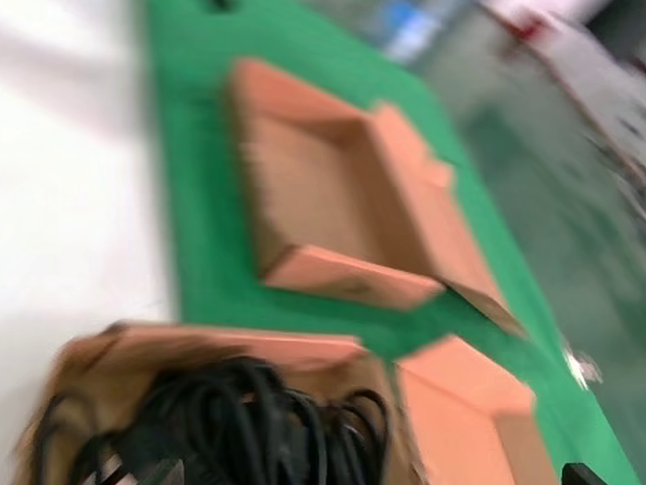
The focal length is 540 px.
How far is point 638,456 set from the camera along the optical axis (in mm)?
2230

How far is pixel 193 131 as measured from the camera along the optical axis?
501 millimetres

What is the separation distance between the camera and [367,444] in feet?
1.188

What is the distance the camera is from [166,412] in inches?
11.19

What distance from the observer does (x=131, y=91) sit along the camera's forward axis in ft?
1.658

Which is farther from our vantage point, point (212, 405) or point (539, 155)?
point (539, 155)

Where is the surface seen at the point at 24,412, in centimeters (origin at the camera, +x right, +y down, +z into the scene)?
(-15.3, 8.7, 28.1)

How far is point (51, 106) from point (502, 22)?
21.707 ft

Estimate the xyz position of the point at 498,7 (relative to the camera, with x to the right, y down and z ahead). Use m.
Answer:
(1.991, -2.672, 6.040)

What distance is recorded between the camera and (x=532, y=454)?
484mm

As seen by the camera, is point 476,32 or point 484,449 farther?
point 476,32

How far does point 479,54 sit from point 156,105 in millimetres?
5295

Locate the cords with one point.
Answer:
(245, 459)

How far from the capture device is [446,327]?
0.556 metres

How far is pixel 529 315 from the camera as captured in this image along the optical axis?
27.46 inches

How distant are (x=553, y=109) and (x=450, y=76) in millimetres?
1779

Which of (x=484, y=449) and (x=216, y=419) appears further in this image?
(x=484, y=449)

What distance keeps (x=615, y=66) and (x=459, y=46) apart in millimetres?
1982
